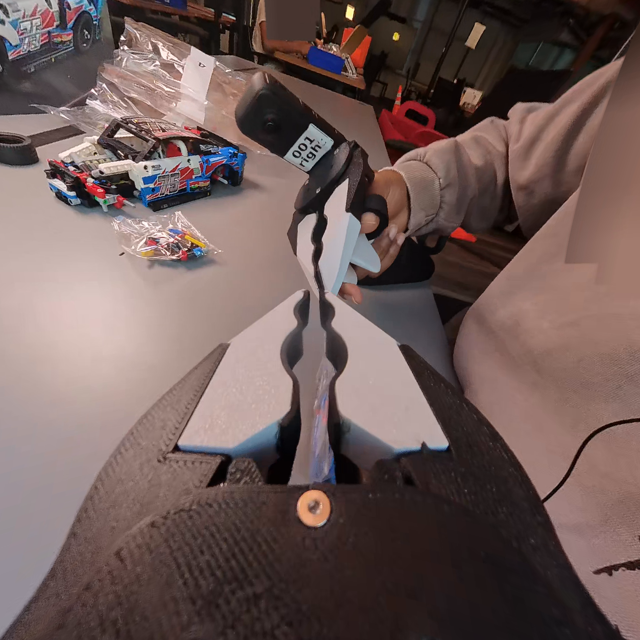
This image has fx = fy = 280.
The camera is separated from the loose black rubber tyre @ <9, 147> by thirty-two centimetres.
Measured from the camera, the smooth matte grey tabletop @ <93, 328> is twenty-two centimetres away.
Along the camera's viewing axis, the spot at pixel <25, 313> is twenty-one centimetres out.
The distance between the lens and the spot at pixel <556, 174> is thirty centimetres.
